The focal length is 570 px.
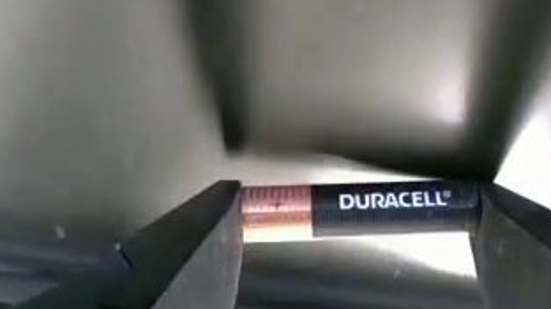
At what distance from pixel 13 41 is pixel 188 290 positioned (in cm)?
4.8

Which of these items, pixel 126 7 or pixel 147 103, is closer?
pixel 126 7

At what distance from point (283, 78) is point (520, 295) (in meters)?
0.048

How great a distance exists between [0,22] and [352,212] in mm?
68

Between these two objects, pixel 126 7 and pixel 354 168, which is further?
pixel 354 168

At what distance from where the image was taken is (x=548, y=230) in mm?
80

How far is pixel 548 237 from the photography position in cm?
7.8

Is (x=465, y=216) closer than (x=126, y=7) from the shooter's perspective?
No

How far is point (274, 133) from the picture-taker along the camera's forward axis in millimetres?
108

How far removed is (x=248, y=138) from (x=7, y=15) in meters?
0.047

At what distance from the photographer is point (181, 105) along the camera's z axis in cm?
10.2

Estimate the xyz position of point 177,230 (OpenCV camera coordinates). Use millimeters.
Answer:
(-14, 10, 82)

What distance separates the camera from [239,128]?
10.8 cm

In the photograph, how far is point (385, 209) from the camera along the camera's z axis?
0.108 m

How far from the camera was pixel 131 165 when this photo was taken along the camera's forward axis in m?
0.125

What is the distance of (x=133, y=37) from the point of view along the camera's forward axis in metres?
0.087

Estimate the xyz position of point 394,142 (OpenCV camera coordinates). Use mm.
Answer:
(23, -2, 109)

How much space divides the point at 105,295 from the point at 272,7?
4.2cm

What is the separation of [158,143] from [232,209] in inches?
1.13

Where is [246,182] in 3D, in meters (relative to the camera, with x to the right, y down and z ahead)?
(-0.006, 0.006, 0.128)

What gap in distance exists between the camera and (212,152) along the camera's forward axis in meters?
0.117
